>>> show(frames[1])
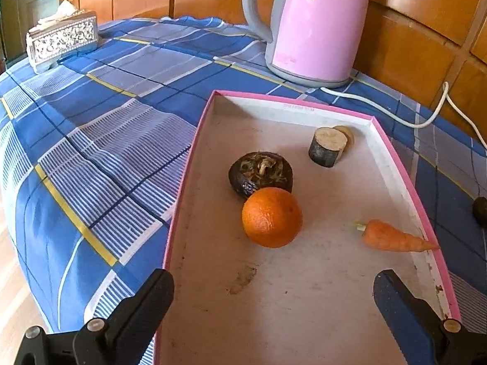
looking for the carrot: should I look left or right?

right

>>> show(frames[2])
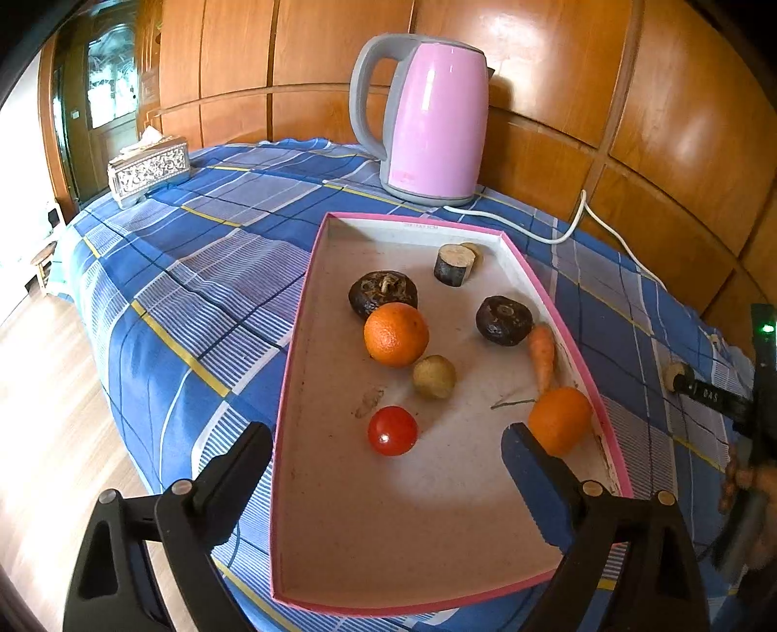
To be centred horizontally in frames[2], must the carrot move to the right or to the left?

left

